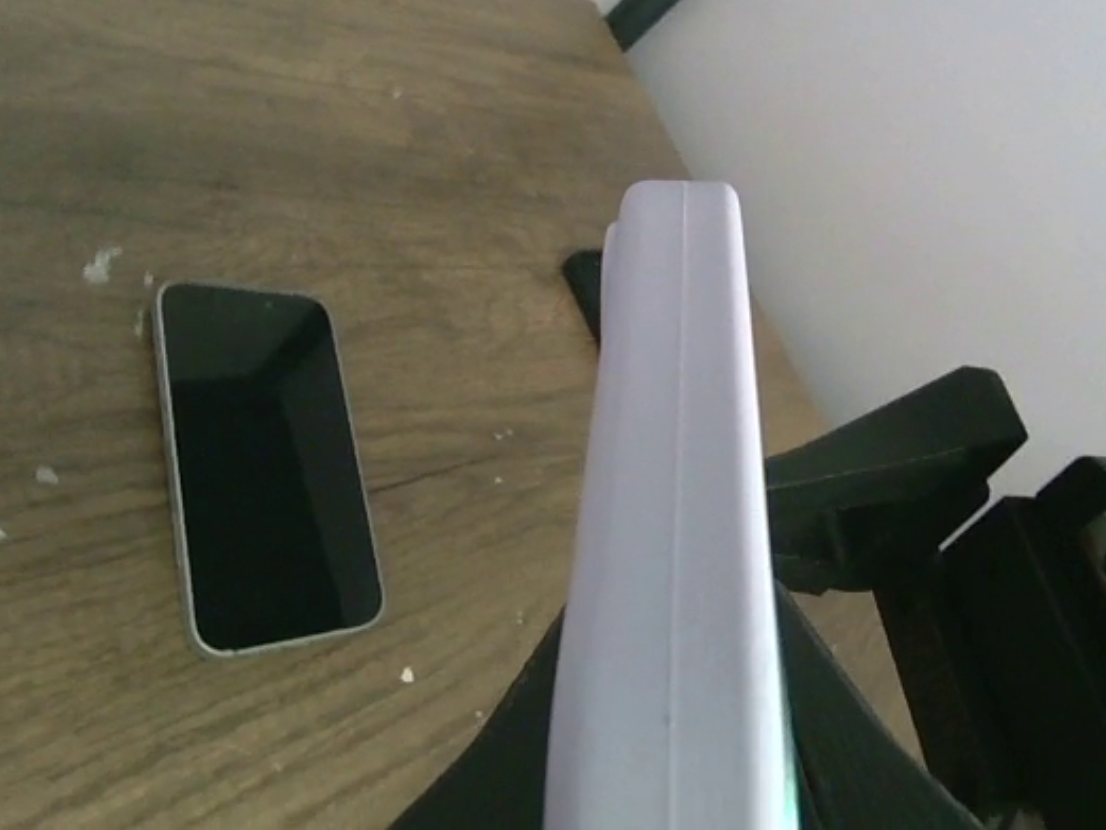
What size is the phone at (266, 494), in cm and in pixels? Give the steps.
Real span ≈ 14.5 cm
Edge pixels: (230, 288), (292, 641)
Span in the image = √((292 − 230)² + (641 − 288)²) = 358 px
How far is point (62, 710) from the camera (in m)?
0.243
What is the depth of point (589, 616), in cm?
6.1
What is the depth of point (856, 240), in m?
0.728
